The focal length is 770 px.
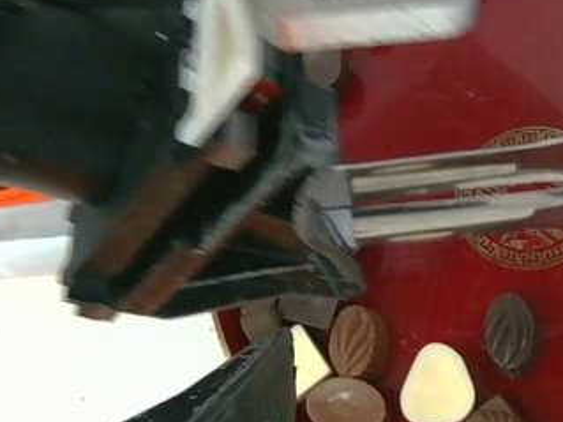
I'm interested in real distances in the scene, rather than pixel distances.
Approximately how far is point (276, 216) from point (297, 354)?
146mm

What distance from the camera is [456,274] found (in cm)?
33.3

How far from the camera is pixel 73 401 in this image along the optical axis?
1.314 ft

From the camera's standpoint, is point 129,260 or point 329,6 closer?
point 329,6

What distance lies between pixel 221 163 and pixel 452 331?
0.607 feet

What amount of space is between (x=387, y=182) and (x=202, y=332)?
6.33 inches

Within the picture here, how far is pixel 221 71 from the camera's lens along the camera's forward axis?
0.154m

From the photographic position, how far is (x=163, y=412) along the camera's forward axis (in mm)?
105

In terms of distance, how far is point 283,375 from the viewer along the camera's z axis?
0.446 feet

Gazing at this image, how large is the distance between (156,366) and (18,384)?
0.259 feet

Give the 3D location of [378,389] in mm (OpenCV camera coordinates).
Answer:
(42, 78, 328)

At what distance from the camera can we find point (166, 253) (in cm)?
20.6

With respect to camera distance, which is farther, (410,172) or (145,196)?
(410,172)

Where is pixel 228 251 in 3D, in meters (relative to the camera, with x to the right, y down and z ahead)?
(-0.014, 0.012, 0.232)

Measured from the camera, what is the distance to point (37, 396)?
16.16 inches

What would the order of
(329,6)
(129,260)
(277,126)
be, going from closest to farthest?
1. (329,6)
2. (277,126)
3. (129,260)

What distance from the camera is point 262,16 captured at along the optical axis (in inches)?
5.57

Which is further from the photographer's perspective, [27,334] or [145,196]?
[27,334]

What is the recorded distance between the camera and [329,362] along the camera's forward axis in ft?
1.089

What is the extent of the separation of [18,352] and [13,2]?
0.287 metres

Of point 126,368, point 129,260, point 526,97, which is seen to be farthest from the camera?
point 126,368

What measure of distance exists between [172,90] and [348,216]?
0.089 meters

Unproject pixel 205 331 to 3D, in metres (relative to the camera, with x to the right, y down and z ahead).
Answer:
(-0.035, 0.058, 0.383)
